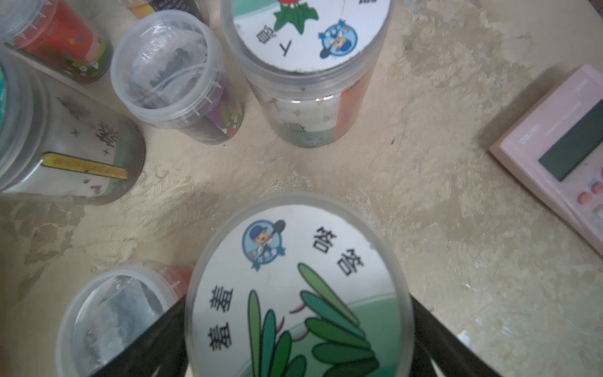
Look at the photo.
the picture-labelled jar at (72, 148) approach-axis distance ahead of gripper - 71 mm
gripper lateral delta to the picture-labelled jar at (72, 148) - 149 mm to the left
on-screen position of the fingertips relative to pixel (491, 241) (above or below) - below
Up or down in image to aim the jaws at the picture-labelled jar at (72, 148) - up
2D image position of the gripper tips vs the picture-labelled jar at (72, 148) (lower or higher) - lower
